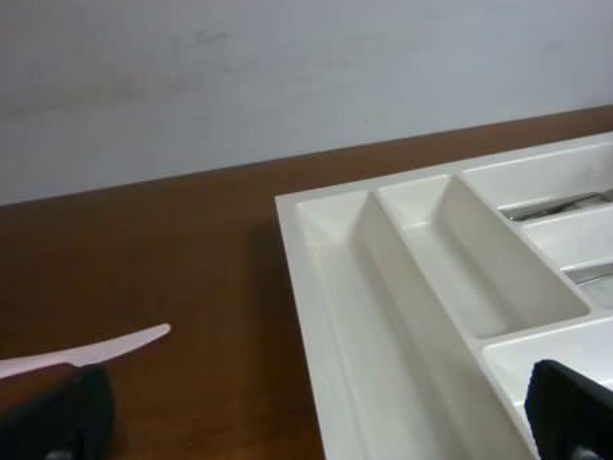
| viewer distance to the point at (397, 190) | 16.4 inches |
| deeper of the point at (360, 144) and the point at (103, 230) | The point at (360, 144) |
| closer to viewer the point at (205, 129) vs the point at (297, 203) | The point at (297, 203) |
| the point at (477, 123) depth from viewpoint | 24.6 inches |
